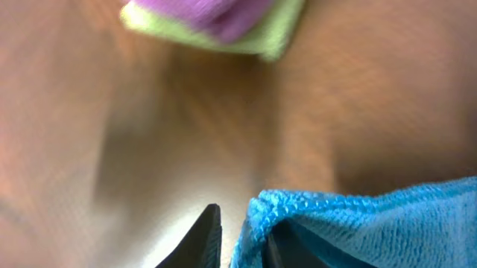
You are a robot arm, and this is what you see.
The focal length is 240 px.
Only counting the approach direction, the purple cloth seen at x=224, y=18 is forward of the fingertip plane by 11.2 cm.
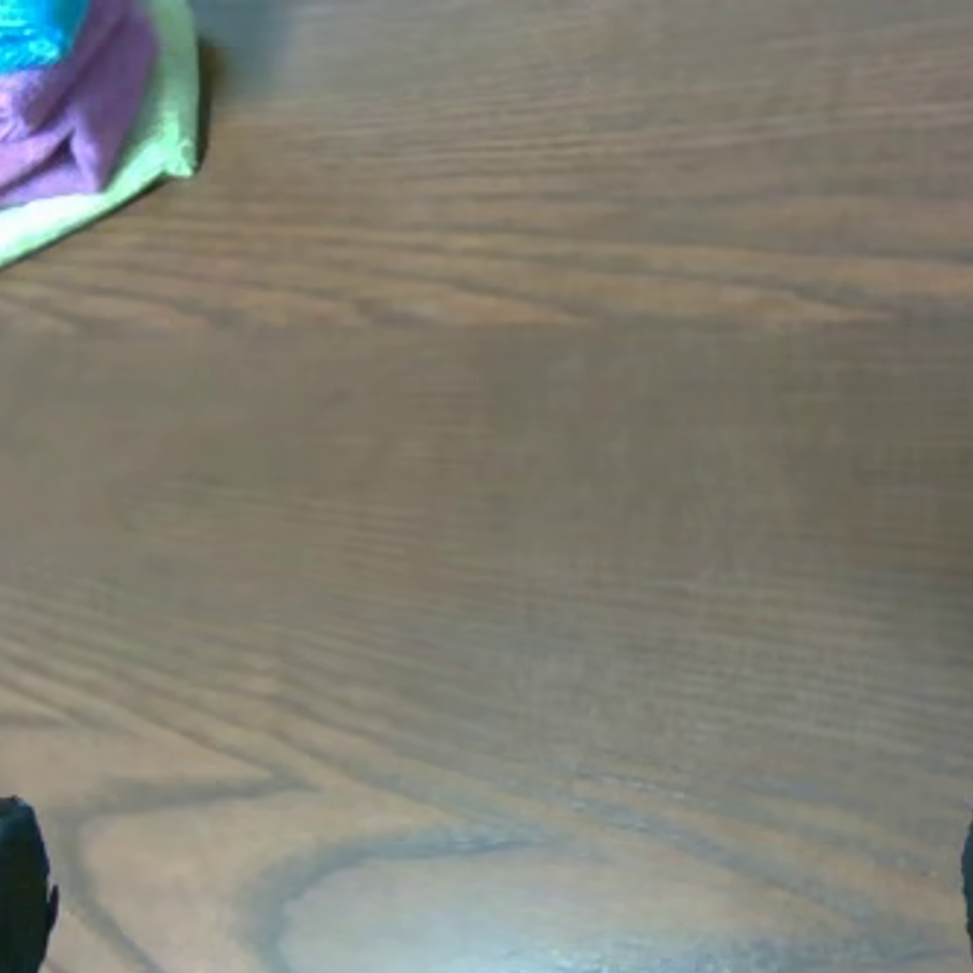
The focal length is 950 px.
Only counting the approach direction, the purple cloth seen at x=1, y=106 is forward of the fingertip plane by 37.8 cm.
